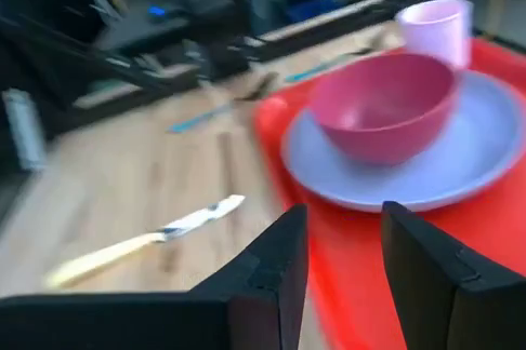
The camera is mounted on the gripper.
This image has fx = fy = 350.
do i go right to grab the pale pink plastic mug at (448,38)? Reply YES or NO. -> YES
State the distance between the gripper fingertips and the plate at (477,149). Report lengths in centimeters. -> Roughly 30.6cm
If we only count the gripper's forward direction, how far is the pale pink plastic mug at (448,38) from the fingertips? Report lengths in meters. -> Roughly 0.379m
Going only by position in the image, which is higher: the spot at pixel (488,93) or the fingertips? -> The spot at pixel (488,93)
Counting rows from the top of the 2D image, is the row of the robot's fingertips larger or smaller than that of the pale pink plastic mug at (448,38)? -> Larger
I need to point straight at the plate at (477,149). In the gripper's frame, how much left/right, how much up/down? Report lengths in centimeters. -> 16.5cm to the right, 6.7cm down
